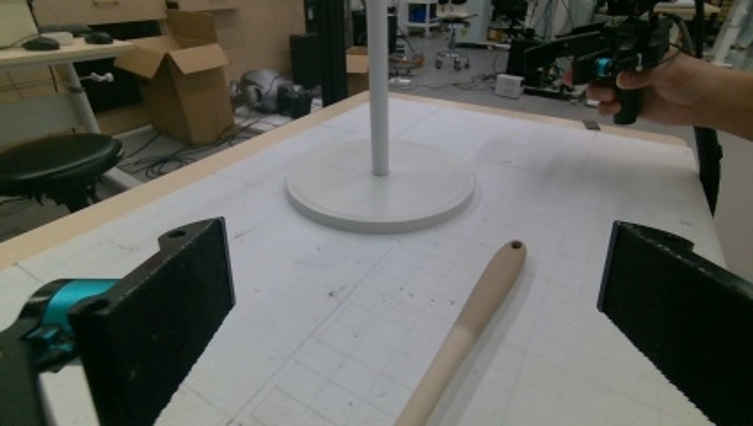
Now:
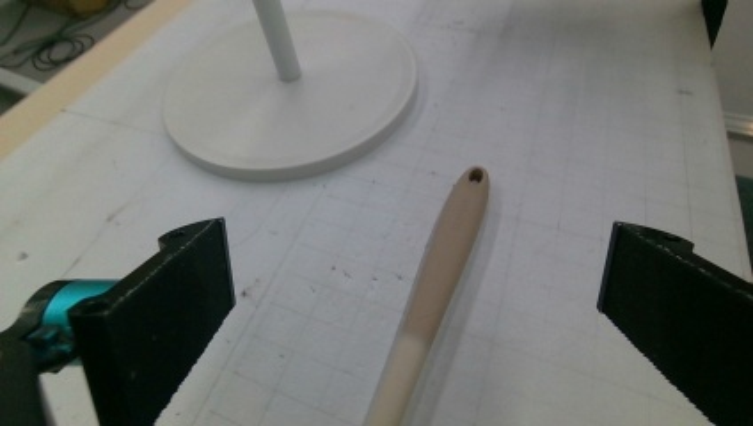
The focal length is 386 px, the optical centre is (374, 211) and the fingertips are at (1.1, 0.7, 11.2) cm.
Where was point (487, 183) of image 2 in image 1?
[524, 252]
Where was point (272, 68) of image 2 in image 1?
[369, 166]
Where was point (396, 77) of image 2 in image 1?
[459, 184]
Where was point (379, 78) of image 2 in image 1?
[446, 183]
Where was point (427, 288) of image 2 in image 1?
[475, 302]
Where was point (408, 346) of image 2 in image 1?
[460, 333]
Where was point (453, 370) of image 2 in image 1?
[492, 366]
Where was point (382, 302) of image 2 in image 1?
[438, 315]
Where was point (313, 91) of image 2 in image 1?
[397, 183]
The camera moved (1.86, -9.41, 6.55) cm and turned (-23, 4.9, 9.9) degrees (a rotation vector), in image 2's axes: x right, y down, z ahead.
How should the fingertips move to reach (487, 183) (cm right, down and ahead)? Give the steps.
Same point in image 1: (524, 252)
Lens distortion: small
Without the rotation = (524, 252) rotated by (23, -4.9, -9.9) degrees = (485, 70)
Parallax in y = 70 - 183 = -113 px
Pixels from centre = 70 - 211 = -141 px
Depth = (focal length * move down - pixels from centre * move ahead) / parallax = (386 * (-9.41) - (-141) * 6.55) / (-113) = (-3632.26 - (-923.55)) / (-113) = -2708.71 / (-113) = 24.0 cm
Right of the camera = (x - centre x) * depth / focal length = (487 - 374) * 24.0 / 386 = 7.0 cm
Down from the camera = (y - centre y) * depth / focal length = (183 - 211) * 24.0 / 386 = -1.7 cm
From the fingertips = (right, down, depth) - fingertips = (7.0, -1.7, 24.0) - (1.1, 0.7, 11.2) = (5.9, -2.4, 12.8) cm
Between the fingers? no
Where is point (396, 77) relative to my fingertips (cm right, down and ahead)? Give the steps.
Same point in image 1: (459, 184)
Lens distortion: small
Without the rotation = (459, 184) rotated by (23, -4.9, -9.9) degrees = (412, 3)
Parallax in y = 3 - 77 = -74 px
Pixels from centre = 3 - 211 = -208 px
Depth = (focal length * move down - pixels from centre * move ahead) / parallax = (386 * (-9.41) - (-208) * 6.55) / (-74) = (-3632.26 - (-1362.4)) / (-74) = -2269.86 / (-74) = 30.7 cm
Right of the camera ≈ 1.8 cm
Down from the camera ≈ -10.8 cm
From the fingertips = (right, down, depth) - fingertips = (1.8, -10.8, 30.7) - (1.1, 0.7, 11.2) = (0.7, -11.5, 19.5) cm
Between the fingers? no
